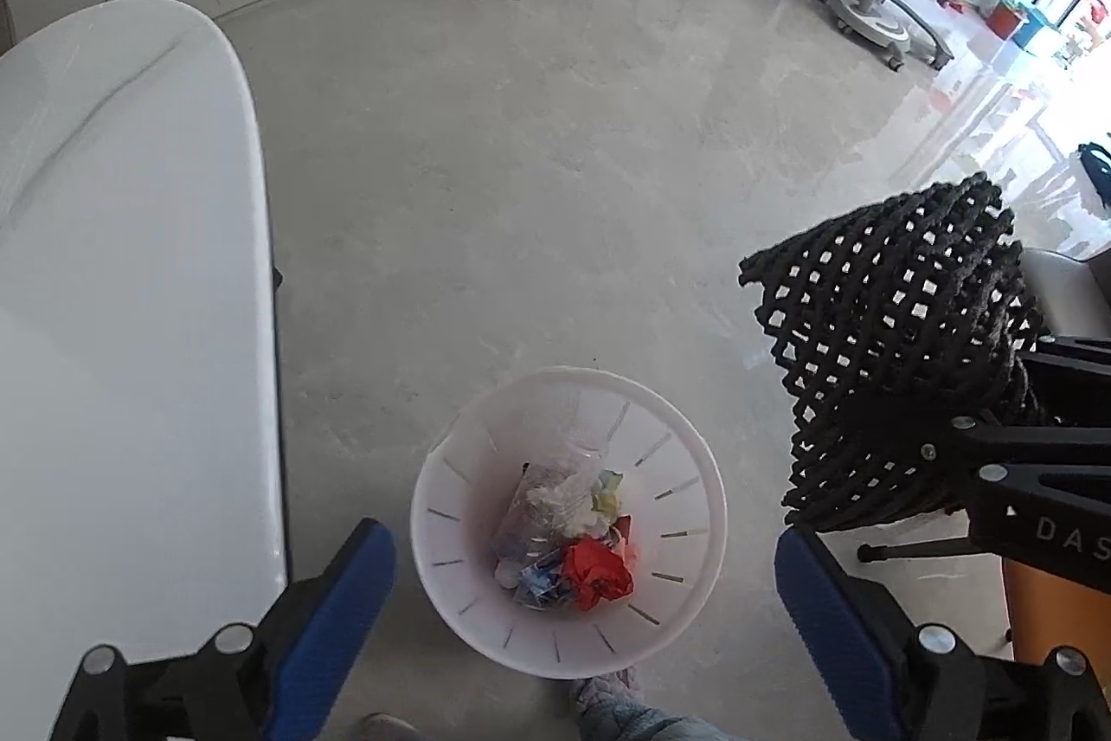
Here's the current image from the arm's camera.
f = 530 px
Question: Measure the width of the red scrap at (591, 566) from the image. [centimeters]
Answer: 5.9 centimeters.

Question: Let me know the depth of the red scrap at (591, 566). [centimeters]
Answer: 54.2 centimeters.

